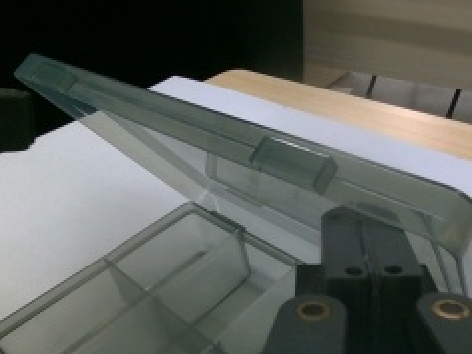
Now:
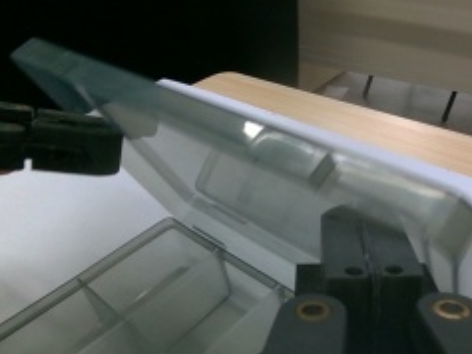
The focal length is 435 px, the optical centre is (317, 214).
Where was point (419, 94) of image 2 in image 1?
[423, 93]
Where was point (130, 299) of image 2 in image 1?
[156, 277]
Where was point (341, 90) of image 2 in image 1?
[346, 89]
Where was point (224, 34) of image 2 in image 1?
[230, 35]
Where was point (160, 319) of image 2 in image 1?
[185, 296]
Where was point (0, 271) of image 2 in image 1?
[26, 257]
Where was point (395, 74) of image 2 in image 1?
[399, 73]
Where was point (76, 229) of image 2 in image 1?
[97, 217]
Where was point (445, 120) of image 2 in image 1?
[451, 113]
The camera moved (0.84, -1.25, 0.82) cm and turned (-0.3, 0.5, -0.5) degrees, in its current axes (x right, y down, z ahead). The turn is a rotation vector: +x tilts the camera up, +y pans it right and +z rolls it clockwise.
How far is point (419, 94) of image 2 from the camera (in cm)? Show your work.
Same point in image 1: (423, 93)
Lens distortion: small
Corrected for the turn = (423, 93) rotated by (0.3, -0.5, 0.5) degrees = (420, 92)
Shift in y = 92 - 94 = -2 px, too small to triangulate
Estimated depth ~ 193.2 cm
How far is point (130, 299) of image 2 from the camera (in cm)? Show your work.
Same point in image 1: (156, 277)
Lens distortion: small
Corrected for the turn = (156, 277) rotated by (0.3, -0.5, 0.5) degrees = (151, 273)
Shift in y = 273 - 299 = -26 px
Pixels from centre = 273 - 214 = 59 px
Depth = (focal length * move down - pixels from centre * move ahead) / shift = (435 * (-1.25) - 59 * 0.82) / (-26) = (-543.75 - 48.38) / (-26) = -592.13 / (-26) = 22.8 cm
